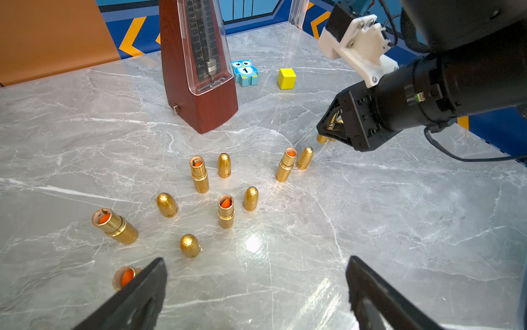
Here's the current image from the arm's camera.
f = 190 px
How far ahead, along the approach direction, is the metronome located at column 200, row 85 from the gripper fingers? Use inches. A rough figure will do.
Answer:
9
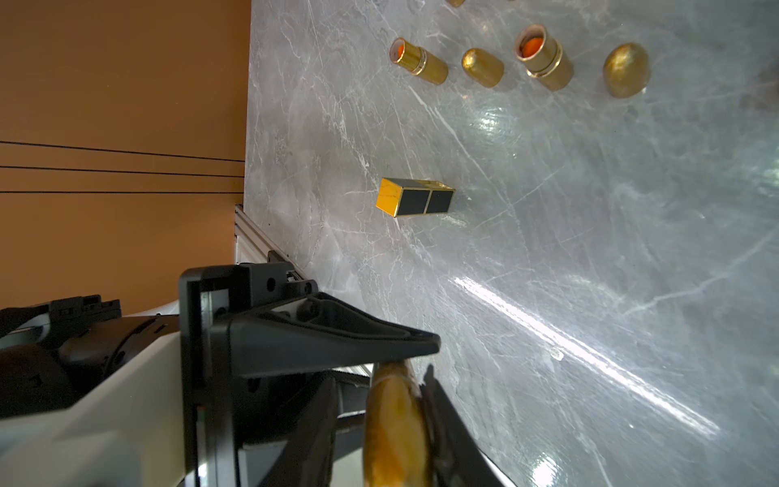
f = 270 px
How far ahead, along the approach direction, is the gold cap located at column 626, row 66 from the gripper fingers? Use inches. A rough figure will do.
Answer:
4
